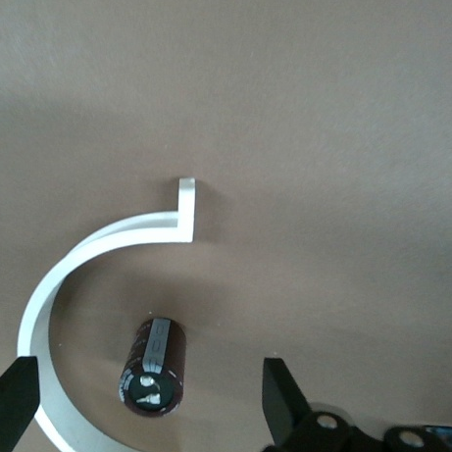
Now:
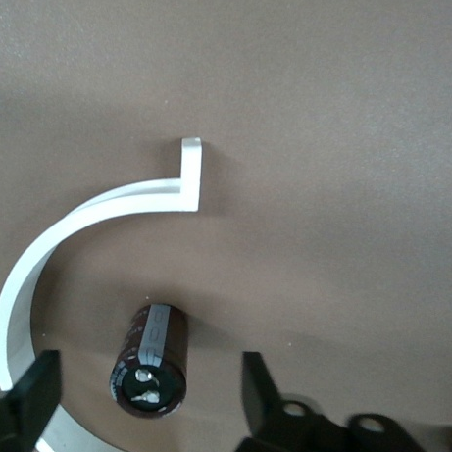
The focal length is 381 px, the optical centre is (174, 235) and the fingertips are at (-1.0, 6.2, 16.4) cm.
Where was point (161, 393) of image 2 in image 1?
[162, 395]
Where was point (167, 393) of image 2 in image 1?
[167, 396]
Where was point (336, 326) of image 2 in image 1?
[315, 337]
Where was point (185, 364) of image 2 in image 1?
[183, 371]
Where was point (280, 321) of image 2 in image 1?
[266, 332]
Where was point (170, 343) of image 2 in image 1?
[169, 353]
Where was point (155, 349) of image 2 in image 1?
[156, 358]
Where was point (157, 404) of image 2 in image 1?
[158, 405]
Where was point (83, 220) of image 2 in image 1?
[93, 250]
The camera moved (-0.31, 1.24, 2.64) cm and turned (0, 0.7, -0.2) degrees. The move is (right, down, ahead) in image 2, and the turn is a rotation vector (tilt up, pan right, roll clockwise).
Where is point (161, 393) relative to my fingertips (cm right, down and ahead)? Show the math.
Match in image 1: (162, 395)
Lens distortion: small
With the camera's turn undone = (162, 395) rotated by (0, -0.7, 0.2) degrees = (157, 395)
Shift in x = 157 - 161 = -4 px, too small to triangulate
Depth by eye ≈ 14.5 cm
Right of the camera = (x - centre x) × depth / focal length = (161 - 174) × 14.5 / 381 = -0.5 cm
Down from the camera = (y - centre y) × depth / focal length = (393 - 235) × 14.5 / 381 = 6.0 cm
From the fingertips = (right, down, depth) - fingertips = (-0.5, 6.0, 14.5) - (-1.0, 6.2, 16.4) = (0.5, -0.2, -1.9) cm
Would the fingertips close on that exact spot? yes
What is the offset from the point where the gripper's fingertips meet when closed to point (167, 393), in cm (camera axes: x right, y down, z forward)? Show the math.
Match in image 1: (167, 396)
Lens distortion: small
With the camera's turn undone = (167, 396) rotated by (0, -0.7, 0.2) degrees = (162, 396)
Shift in x = 162 - 167 = -5 px, too small to triangulate
Depth by eye ≈ 14.5 cm
Right of the camera = (x - centre x) × depth / focal length = (167 - 174) × 14.5 / 381 = -0.3 cm
Down from the camera = (y - centre y) × depth / focal length = (393 - 235) × 14.5 / 381 = 6.0 cm
From the fingertips = (right, down, depth) - fingertips = (-0.3, 6.0, 14.5) - (-1.0, 6.2, 16.4) = (0.7, -0.2, -1.9) cm
Would the fingertips close on that exact spot? yes
